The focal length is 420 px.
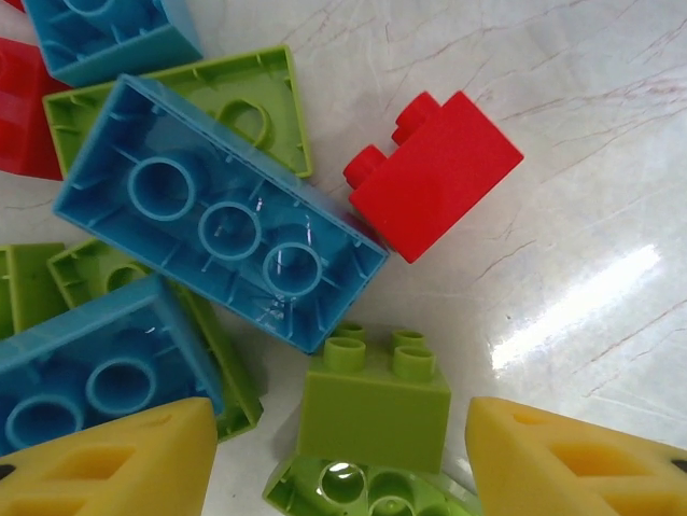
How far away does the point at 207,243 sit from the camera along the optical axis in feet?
0.290

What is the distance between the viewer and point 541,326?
11.7 centimetres

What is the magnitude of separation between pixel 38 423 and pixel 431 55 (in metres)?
0.128

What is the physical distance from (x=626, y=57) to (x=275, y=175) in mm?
98

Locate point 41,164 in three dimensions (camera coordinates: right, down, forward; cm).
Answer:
(-7.9, -2.4, 10.8)

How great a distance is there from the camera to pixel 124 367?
88 mm

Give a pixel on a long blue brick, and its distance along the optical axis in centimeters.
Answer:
(215, 226), 9.1 centimeters

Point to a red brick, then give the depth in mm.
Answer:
[435, 173], 87 mm

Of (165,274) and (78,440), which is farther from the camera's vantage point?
(165,274)

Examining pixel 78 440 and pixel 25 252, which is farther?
pixel 25 252

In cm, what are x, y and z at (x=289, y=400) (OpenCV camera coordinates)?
(-1.6, 4.1, 12.3)

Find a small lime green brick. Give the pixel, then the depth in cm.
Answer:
(376, 400), 8.9 cm

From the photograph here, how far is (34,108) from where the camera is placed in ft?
0.338

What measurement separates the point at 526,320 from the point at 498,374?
17 millimetres

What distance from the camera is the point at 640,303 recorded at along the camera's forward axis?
11.5 cm

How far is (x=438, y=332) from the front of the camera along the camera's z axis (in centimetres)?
11.9

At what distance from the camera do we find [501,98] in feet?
0.372

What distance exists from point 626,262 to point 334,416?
0.089 metres

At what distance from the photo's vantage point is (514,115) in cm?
11.3

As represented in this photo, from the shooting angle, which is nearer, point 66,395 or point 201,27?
point 66,395
